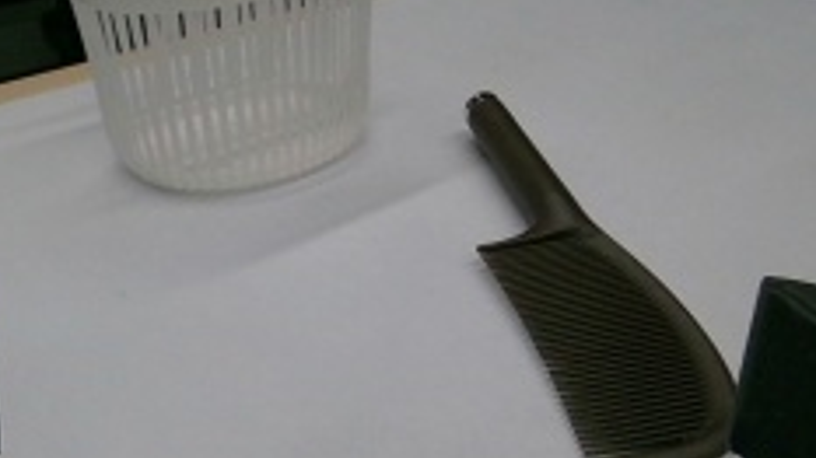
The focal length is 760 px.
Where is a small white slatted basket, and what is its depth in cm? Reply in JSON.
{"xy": [218, 5], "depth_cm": 28.1}
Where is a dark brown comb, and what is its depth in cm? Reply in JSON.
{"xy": [646, 386], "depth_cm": 21.8}
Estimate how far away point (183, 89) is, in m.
0.304
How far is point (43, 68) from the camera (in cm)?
171.5
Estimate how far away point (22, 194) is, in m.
0.344
